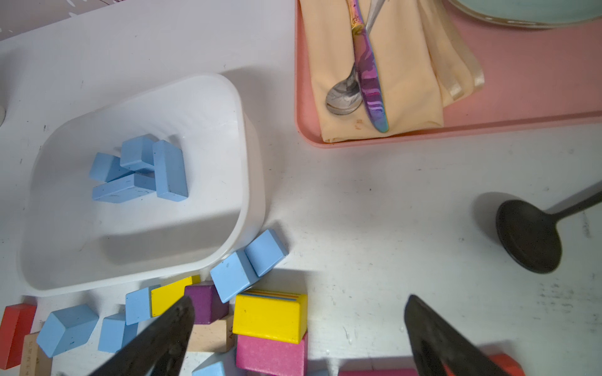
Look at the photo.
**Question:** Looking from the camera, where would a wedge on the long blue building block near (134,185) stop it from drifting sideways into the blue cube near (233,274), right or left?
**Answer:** right

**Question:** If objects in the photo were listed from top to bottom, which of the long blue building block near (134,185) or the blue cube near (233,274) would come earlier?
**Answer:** the long blue building block

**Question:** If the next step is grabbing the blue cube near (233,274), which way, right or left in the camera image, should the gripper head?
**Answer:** left

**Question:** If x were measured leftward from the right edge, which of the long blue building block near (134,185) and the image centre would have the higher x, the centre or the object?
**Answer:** the object

